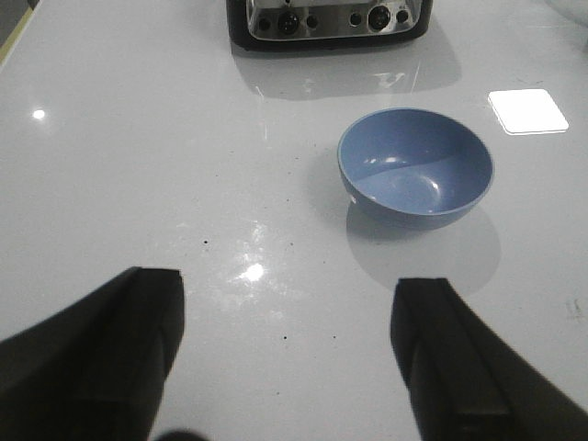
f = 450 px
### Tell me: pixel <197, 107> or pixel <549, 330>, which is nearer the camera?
Pixel <549, 330>, I think.

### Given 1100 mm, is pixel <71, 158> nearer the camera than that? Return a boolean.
true

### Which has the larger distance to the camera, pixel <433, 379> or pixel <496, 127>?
Pixel <496, 127> is farther.

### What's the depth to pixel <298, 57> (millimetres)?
It's roughly 601 mm from the lens.

